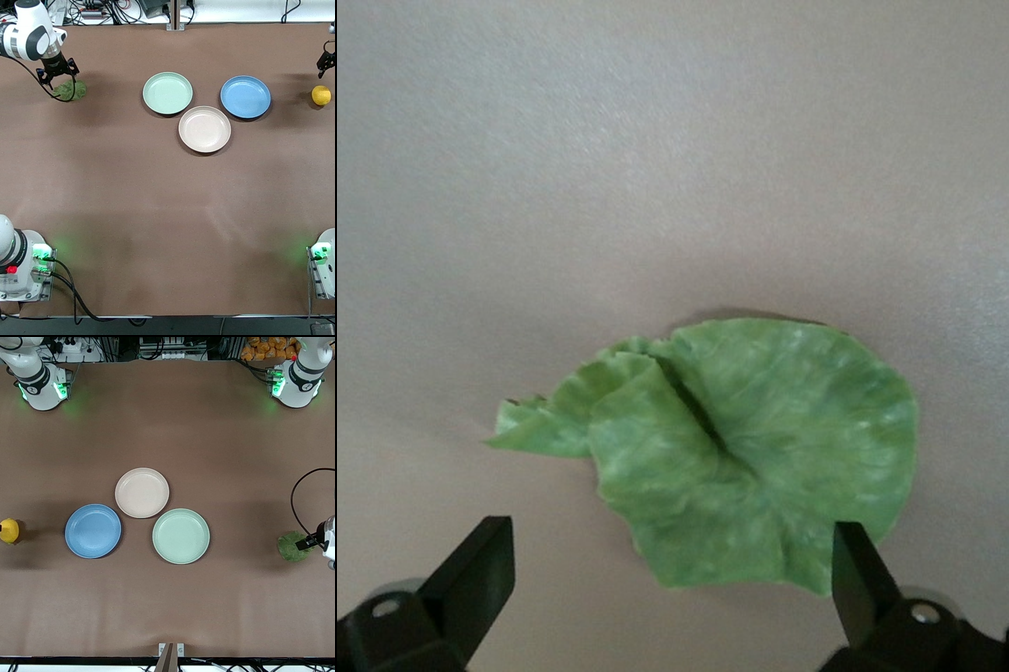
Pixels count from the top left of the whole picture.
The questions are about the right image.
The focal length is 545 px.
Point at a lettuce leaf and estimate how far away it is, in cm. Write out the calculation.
Location: (732, 448)
Edge pixels: (488, 440), (914, 464)
Apparent size = √((914 − 488)² + (464 − 440)²) = 427 px
Real size ≈ 14.9 cm
Distance = focal length × real size ÷ apparent size = 545 × 14.9 ÷ 427 = 19.0 cm
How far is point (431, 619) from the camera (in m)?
0.104
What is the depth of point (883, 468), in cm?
18.6
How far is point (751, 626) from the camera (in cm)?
21.2
